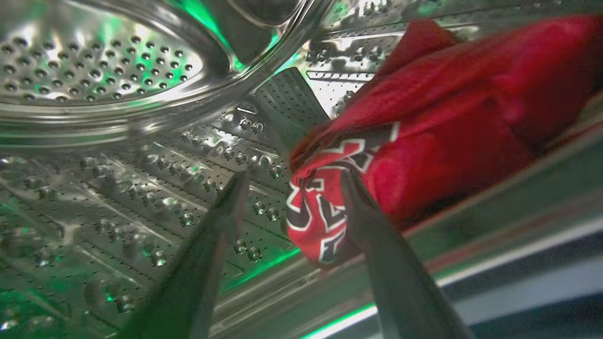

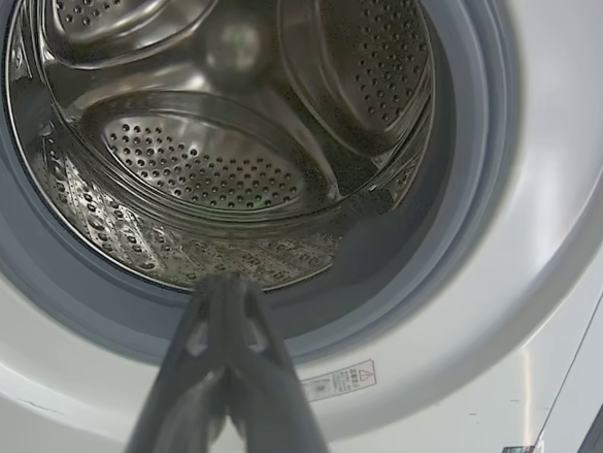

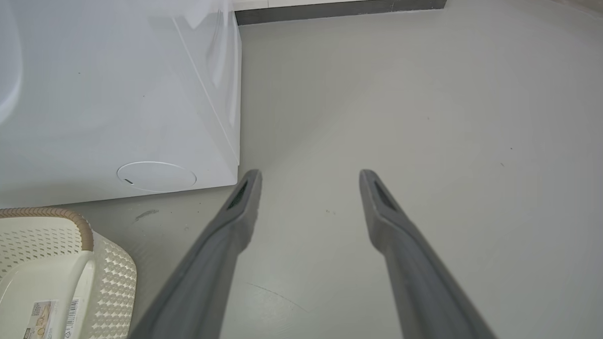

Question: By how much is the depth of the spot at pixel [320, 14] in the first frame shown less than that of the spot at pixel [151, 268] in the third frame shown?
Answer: 0.126m.

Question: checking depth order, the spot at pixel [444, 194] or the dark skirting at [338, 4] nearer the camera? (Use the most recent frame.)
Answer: The spot at pixel [444, 194].

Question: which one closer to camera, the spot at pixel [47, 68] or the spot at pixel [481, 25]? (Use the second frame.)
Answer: The spot at pixel [481, 25].

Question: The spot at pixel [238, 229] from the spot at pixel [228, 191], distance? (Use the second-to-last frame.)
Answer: 0.062m.

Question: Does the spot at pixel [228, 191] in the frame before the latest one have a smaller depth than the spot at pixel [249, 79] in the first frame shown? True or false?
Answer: False.

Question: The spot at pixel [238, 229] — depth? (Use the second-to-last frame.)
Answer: 0.769m.

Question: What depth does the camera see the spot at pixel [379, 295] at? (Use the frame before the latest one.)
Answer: 0.360m.

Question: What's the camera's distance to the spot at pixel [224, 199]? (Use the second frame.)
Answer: 0.753m.

